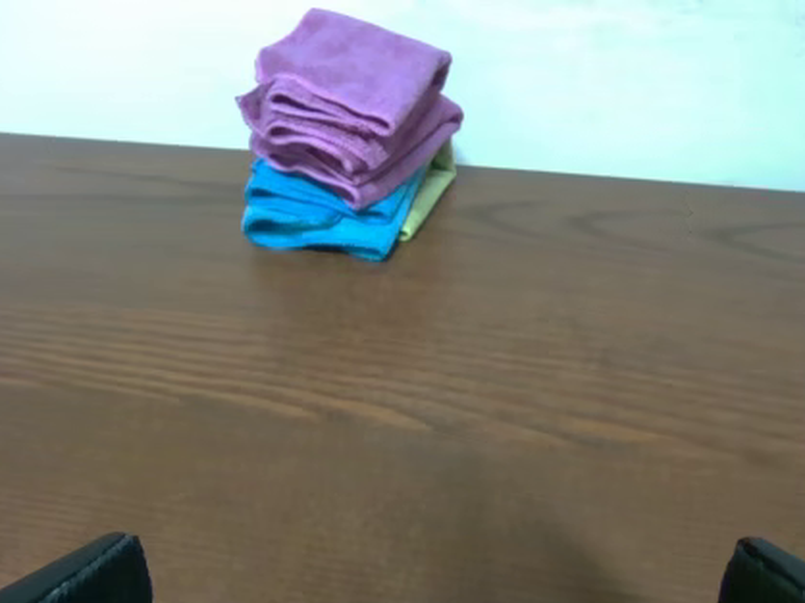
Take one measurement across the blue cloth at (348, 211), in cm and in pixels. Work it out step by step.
Real span ≈ 11.5 cm
Edge pixels: (247, 208), (405, 214)
Span in pixels = sqrt((405 - 247)^2 + (214 - 208)^2) = 158 px
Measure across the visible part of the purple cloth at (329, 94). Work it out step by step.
Real span ≈ 14.5 cm
Edge pixels: (258, 59), (437, 149)
Span in pixels = sqrt((437 - 258)^2 + (149 - 59)^2) = 200 px
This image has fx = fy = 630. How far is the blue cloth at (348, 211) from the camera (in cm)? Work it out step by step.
Distance = focal length * real span / span in pixels = 630 * 11.5 / 158 = 45.9 cm
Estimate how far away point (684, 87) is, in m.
0.563
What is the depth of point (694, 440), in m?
0.329
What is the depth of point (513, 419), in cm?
33.8
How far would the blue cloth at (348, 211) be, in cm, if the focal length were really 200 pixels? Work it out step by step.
Distance = focal length * real span / span in pixels = 200 * 11.5 / 158 = 14.6 cm
